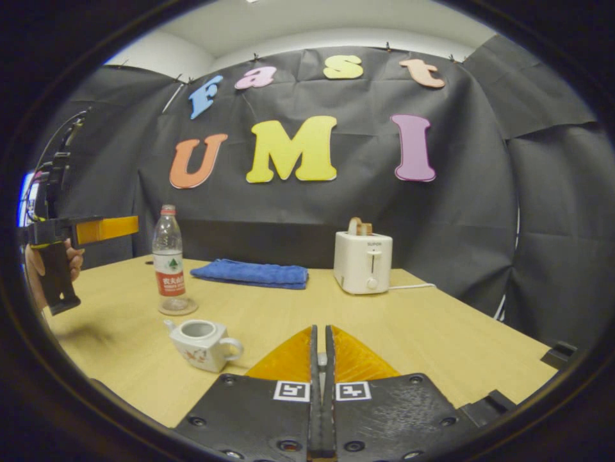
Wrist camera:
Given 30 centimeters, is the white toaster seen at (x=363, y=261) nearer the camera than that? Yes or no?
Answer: no
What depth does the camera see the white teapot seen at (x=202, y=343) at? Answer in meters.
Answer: That's 0.174 meters.
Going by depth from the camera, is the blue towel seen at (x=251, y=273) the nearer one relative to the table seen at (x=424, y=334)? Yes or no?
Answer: no
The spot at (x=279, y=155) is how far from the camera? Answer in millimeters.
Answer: Roughly 822 millimeters.
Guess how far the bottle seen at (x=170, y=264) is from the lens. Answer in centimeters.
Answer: 33.3 centimeters, roughly.
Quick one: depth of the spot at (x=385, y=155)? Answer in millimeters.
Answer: Around 713 millimeters.
